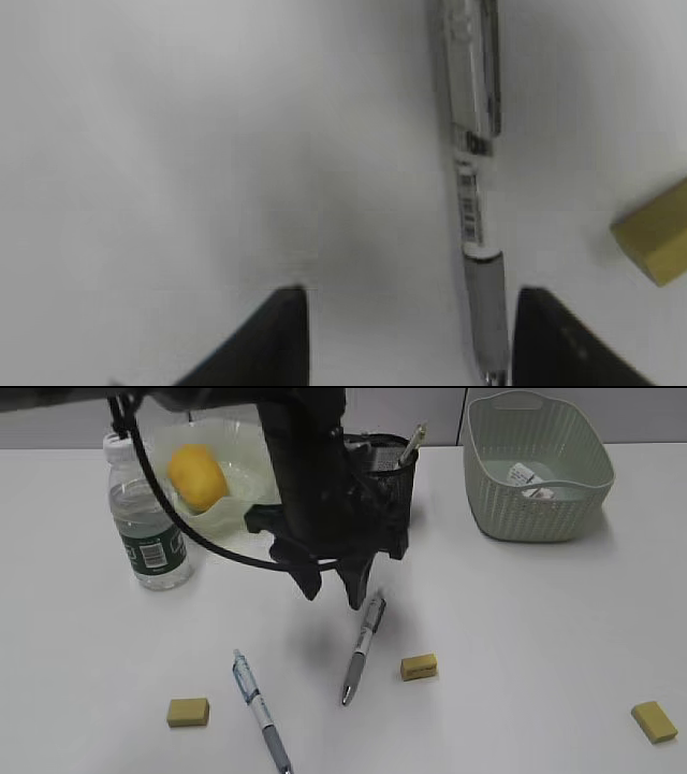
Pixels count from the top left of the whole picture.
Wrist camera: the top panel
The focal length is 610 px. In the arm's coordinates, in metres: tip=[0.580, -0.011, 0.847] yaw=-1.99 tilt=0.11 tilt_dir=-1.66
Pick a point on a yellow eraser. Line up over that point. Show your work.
Yellow eraser: at (682, 226)
Going straight down, the gripper lands at: (384, 214)
Offset right in the image ≈ 0.086 m
Offset up in the image ≈ -0.001 m
Image right, in the arm's axes = (cos(yaw), sin(yaw)) = (cos(-1.99), sin(-1.99)) = (-0.407, -0.913)
Image up, in the arm's axes = (-sin(yaw), cos(yaw)) = (0.913, -0.407)
Move = offset right × image right + offset up × image up = 0.086 × (-0.407, -0.913) + (-0.001) × (0.913, -0.407) = (-0.036, -0.078) m
New position = tip + move = (0.580, -0.011) + (-0.036, -0.078) = (0.544, -0.089) m
Length of the move = √((-0.036)² + (-0.078)²) = 0.086 m
Already lined up (within 0.02 m)? 0.086 ≥ 0.02, so no
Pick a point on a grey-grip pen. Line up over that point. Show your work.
Grey-grip pen: at (474, 159)
Going straight down, the gripper lands at: (384, 214)
Offset right in the image ≈ 0.026 m
Offset up in the image ≈ 0.018 m
Image right, in the arm's axes = (cos(yaw), sin(yaw)) = (cos(-1.99), sin(-1.99)) = (-0.407, -0.913)
Image up, in the arm's axes = (-sin(yaw), cos(yaw)) = (0.913, -0.407)
Move = offset right × image right + offset up × image up = 0.026 × (-0.407, -0.913) + 0.018 × (0.913, -0.407) = (0.006, -0.031) m
New position = tip + move = (0.580, -0.011) + (0.006, -0.031) = (0.586, -0.042) m
Length of the move = √(0.006² + (-0.031)²) = 0.032 m
Already lined up (within 0.02 m)? 0.032 ≥ 0.02, so no
